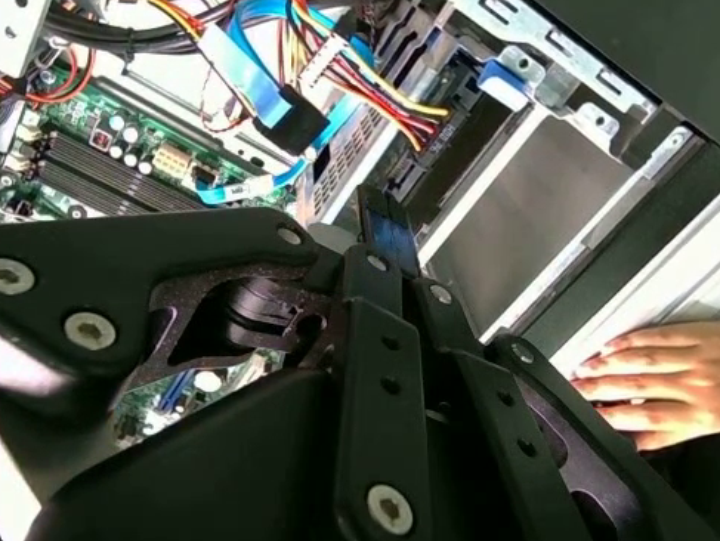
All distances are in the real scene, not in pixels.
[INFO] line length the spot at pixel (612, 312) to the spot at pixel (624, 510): 392 mm
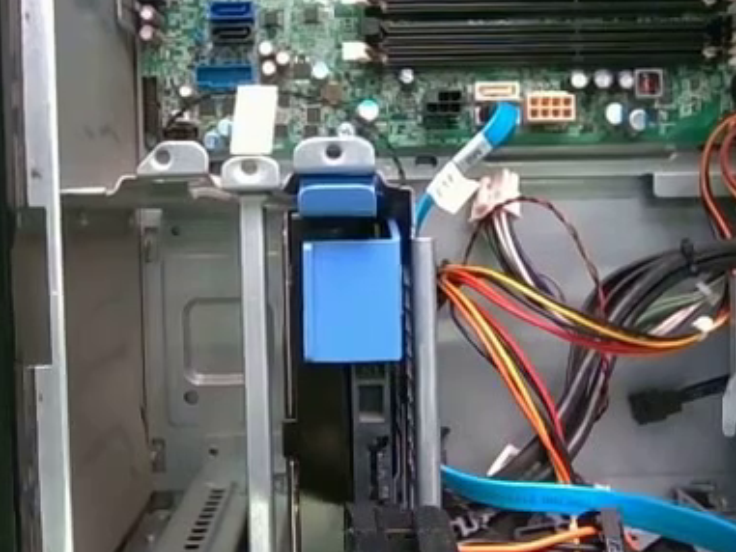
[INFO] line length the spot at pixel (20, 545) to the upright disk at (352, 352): 76 mm
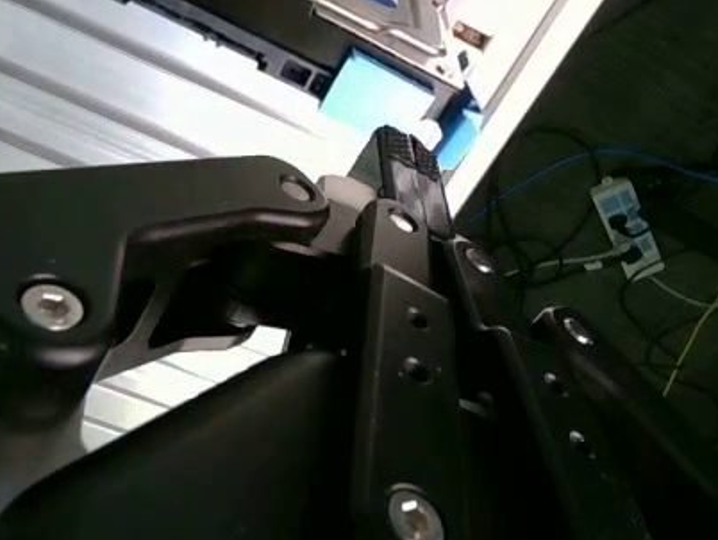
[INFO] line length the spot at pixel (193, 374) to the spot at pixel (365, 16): 343 mm
